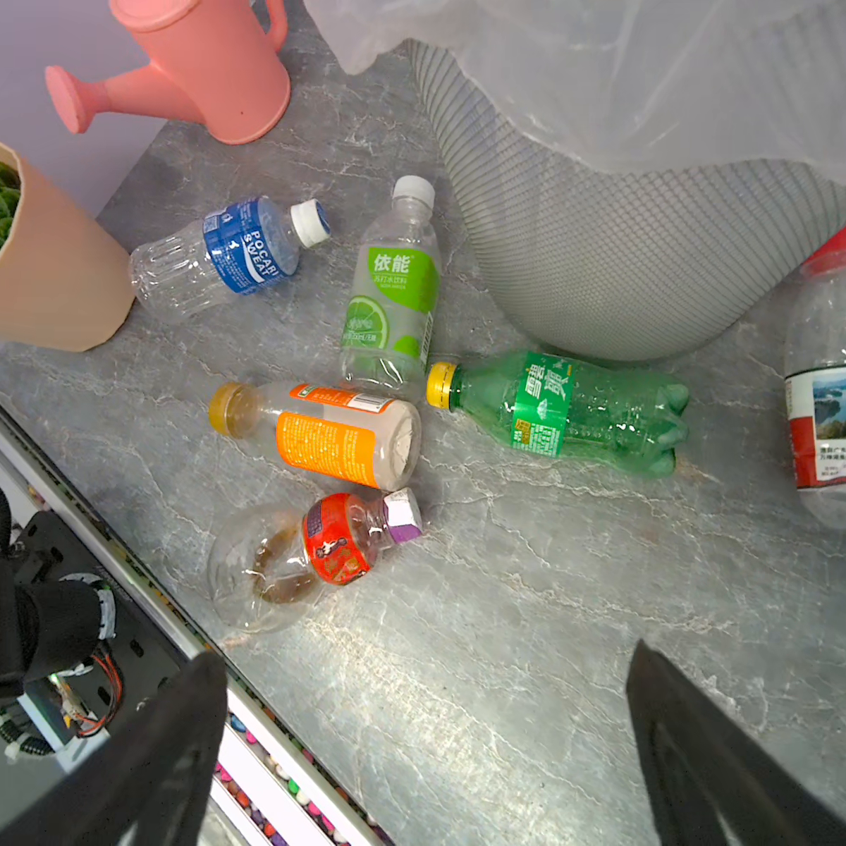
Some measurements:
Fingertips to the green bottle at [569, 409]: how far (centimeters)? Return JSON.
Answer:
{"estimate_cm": 21.4}
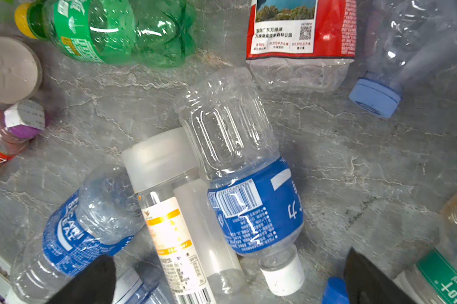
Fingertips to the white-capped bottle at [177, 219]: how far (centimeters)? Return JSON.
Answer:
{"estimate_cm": 10.2}
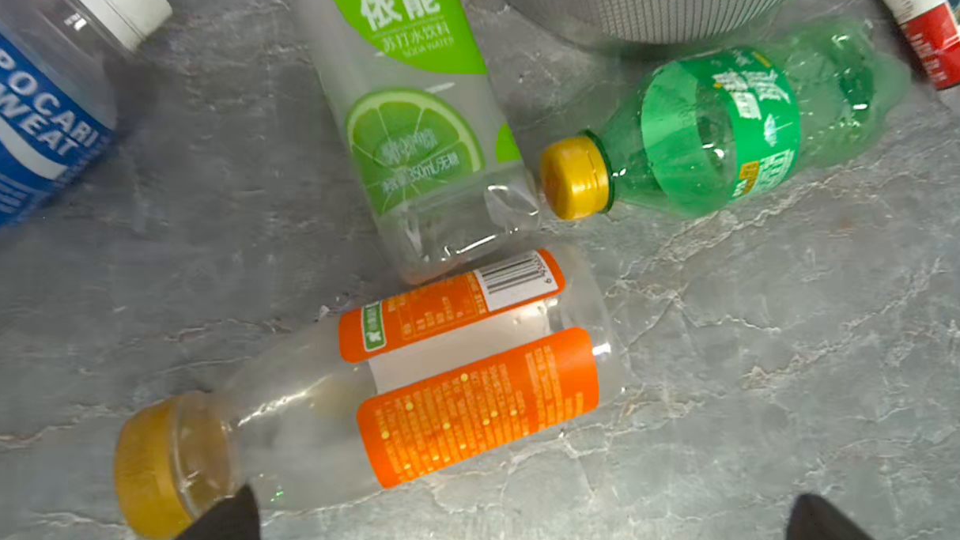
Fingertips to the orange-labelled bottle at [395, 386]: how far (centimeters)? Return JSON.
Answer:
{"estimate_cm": 7.4}
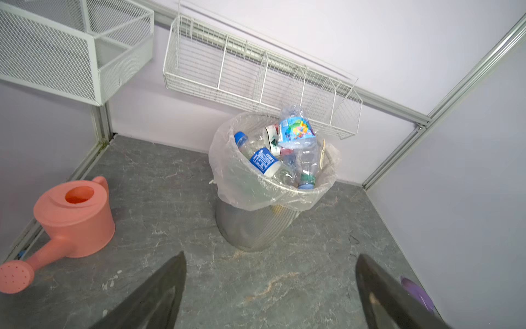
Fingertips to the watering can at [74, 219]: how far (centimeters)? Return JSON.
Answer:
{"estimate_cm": 40.3}
